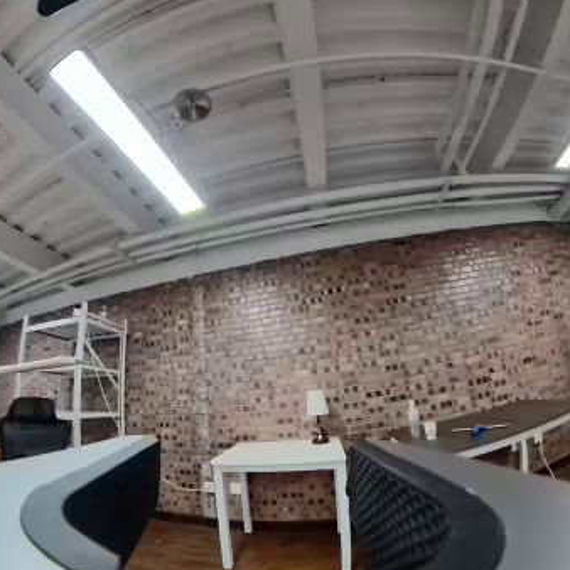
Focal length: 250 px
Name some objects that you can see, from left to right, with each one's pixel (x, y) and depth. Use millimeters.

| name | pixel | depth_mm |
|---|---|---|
| white metal shelf | [78, 331] | 2355 |
| white table lamp | [316, 398] | 1738 |

